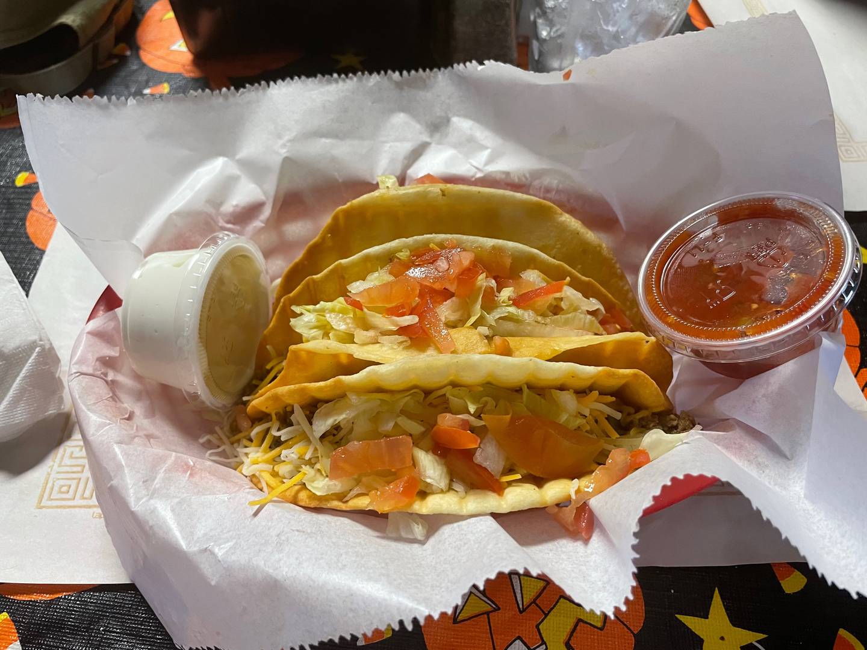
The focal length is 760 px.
<question>What depth does the camera see the crispy taco shell @ (471, 342) at? I need it in centimeters.</question>
<answer>27.3</answer>
<question>What's the distance to the shredded cheese @ (278, 490) from the camera position? I need it in centimeters.</question>
<answer>26.2</answer>
<question>Find the distance between the white plastic container @ (198, 317) and the camera. I need it in centimeters.</question>
<answer>27.9</answer>
<question>Given 40 cm, is the diced tomato @ (543, 445) nearer the camera than that? (yes/no)</question>
<answer>Yes</answer>
<question>please estimate depth for point (177, 505)
I need it in centimeters.</question>
<answer>24.8</answer>
